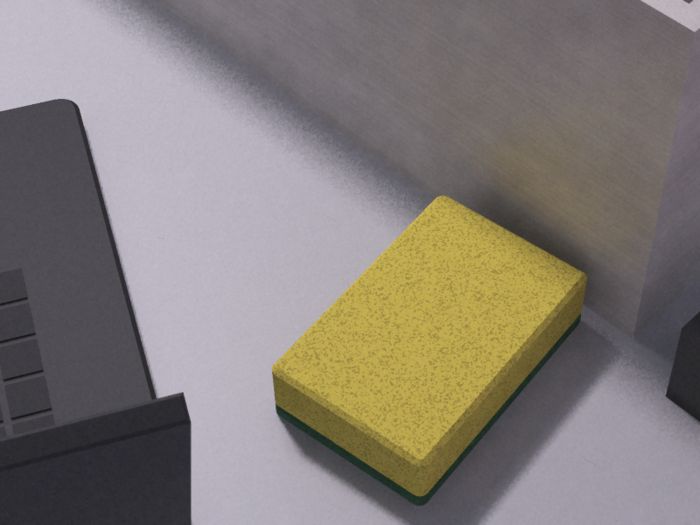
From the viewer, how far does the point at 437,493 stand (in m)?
0.610

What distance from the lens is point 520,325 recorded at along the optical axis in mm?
620

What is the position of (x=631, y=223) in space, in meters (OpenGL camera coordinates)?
(0.107, 0.015, -0.608)

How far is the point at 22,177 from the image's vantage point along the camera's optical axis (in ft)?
2.295

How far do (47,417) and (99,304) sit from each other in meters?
0.058

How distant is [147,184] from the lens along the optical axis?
71.2 cm

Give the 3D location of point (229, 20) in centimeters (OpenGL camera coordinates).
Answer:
(-5.6, 11.3, -74.5)

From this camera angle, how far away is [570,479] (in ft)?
2.010

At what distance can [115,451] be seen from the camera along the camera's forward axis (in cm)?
40.1

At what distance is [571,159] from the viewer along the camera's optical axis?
61.2cm

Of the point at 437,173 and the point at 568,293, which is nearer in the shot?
the point at 568,293

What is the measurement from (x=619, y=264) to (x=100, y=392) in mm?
210

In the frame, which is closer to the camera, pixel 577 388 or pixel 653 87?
pixel 653 87

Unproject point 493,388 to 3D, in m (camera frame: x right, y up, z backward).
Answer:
(0.054, -0.047, -0.604)

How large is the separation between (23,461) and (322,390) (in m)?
0.228

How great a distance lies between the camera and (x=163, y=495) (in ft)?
1.624

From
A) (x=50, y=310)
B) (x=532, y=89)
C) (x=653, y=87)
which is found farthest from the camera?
(x=50, y=310)

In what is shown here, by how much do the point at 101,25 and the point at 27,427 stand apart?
0.787 feet

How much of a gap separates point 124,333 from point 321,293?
0.278ft

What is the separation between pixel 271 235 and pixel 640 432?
7.06 inches

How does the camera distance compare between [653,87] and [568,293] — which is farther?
[568,293]

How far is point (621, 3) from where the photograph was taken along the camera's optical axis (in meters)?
0.539

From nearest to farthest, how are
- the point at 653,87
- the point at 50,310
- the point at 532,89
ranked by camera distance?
the point at 653,87 → the point at 532,89 → the point at 50,310
